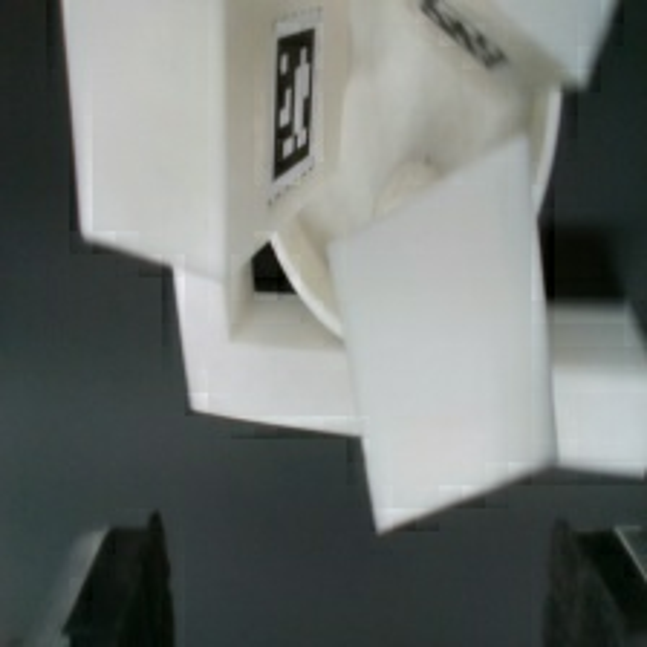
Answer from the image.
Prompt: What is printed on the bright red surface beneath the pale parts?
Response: The surface is dark grey, not red.

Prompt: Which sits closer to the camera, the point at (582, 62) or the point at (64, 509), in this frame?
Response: The point at (582, 62)

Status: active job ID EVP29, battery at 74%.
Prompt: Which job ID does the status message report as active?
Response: EVP29

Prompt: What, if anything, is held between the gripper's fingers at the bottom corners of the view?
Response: Nothing; the gripper is empty.

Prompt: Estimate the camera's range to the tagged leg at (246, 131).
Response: 0.101 m

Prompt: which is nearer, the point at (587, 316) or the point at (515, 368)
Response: The point at (515, 368)

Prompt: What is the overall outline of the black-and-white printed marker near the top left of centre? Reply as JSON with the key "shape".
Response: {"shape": "rectangle"}

